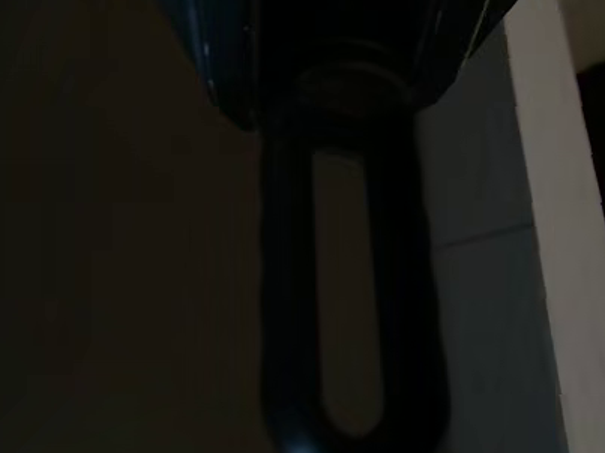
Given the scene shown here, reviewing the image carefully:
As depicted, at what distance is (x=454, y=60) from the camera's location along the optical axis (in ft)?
0.28

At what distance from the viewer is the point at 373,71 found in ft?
0.25

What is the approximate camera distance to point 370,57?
77 millimetres

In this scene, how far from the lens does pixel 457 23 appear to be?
7.9 cm

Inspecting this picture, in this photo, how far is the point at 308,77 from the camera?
0.258 feet

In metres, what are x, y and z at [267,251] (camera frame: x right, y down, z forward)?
(-0.004, 0.003, 0.077)

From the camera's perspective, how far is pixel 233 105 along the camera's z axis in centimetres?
8.4

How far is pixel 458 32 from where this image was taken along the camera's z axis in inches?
3.18

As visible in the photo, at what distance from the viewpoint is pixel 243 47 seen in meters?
0.07

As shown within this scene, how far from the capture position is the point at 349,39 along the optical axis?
7.7 centimetres
